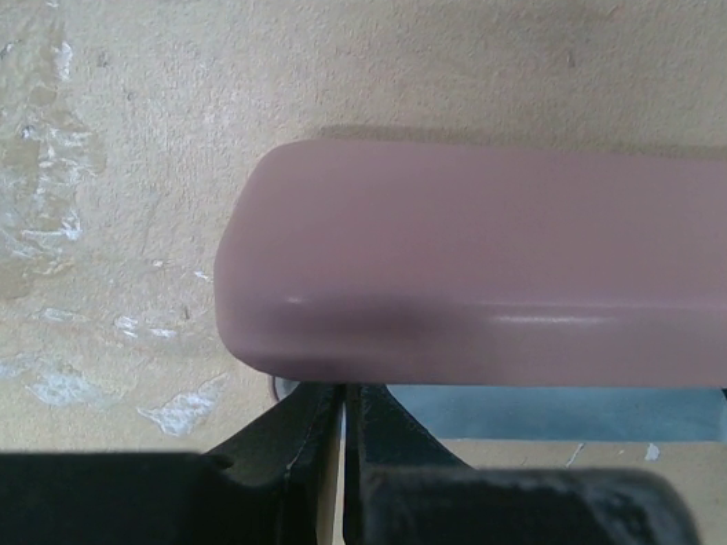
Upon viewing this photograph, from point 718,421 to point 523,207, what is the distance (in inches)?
5.11

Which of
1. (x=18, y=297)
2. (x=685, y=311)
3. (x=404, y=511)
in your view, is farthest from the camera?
(x=18, y=297)

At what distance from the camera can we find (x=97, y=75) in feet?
0.433

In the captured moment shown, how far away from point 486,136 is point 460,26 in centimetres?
2.8

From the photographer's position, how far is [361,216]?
0.092m

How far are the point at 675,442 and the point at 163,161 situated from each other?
184 millimetres

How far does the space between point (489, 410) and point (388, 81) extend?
0.338 feet

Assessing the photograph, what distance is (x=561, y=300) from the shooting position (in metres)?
0.073

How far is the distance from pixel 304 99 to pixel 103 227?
65 mm

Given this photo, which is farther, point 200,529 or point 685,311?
point 685,311

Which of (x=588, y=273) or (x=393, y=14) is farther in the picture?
(x=393, y=14)

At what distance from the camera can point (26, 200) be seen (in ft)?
0.468

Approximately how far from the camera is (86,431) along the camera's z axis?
0.169 metres

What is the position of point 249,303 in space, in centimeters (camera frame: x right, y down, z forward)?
(-1.6, 0.4, 7.5)

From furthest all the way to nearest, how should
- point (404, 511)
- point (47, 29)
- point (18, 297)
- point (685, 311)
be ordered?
point (18, 297)
point (47, 29)
point (685, 311)
point (404, 511)

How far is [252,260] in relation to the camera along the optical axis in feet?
0.264

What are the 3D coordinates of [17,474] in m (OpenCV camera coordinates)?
(-0.021, 0.012, 0.033)

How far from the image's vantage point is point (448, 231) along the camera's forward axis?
0.287 feet

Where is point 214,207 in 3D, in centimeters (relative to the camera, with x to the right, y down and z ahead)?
(-4.0, -1.8, 14.5)

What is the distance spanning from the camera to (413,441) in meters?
0.084

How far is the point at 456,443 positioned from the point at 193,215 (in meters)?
0.108

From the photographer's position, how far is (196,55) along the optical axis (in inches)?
5.17

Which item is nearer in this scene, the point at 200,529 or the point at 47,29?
the point at 200,529
